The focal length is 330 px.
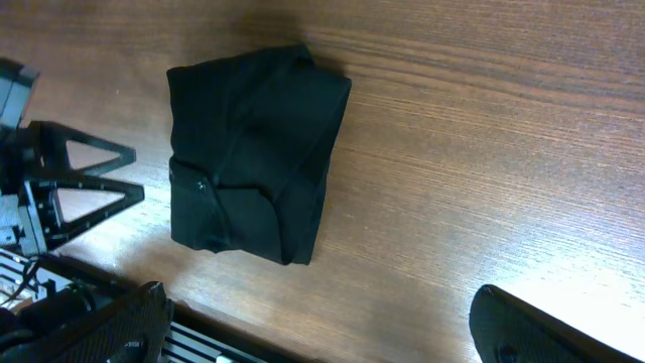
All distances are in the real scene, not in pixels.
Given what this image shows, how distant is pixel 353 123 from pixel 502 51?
13.5 centimetres

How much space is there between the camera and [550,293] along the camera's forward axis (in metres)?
0.279

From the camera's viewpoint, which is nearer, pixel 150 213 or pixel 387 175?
pixel 387 175

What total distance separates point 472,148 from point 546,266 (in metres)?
0.119

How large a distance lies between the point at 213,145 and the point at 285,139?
0.235 ft

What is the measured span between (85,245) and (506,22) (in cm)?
57.7

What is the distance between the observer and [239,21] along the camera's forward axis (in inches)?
13.03

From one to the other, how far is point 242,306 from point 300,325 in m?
0.077

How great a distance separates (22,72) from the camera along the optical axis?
238mm

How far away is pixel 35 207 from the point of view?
0.233 meters

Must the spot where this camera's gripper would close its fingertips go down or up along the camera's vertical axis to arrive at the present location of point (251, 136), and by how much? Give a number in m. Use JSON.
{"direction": "up", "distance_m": 0.074}

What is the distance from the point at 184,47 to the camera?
35.7cm

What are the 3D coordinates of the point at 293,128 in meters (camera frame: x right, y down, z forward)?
(-0.023, -0.046, 0.288)

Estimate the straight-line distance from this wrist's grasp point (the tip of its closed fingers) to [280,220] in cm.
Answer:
20.6

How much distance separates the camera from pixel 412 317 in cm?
32.4

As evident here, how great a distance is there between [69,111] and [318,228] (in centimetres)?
37.6

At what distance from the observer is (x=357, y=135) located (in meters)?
0.311

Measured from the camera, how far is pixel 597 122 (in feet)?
0.814

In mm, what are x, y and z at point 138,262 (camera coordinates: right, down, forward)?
(-245, 111, 440)

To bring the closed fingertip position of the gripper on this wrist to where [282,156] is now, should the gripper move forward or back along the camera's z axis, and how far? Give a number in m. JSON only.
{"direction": "forward", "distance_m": 0.197}

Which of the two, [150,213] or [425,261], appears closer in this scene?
[425,261]

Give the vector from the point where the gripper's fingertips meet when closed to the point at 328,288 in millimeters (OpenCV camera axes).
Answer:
(9, 81, 255)

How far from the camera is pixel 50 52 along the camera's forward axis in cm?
42.7

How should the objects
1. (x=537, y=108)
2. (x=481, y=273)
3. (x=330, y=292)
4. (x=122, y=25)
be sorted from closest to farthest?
(x=537, y=108)
(x=481, y=273)
(x=330, y=292)
(x=122, y=25)

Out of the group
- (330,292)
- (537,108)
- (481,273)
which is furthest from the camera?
(330,292)

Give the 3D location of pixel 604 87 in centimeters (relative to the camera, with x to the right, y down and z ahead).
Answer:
(21.4, -7.0, 24.3)

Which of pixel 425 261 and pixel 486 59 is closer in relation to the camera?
pixel 486 59
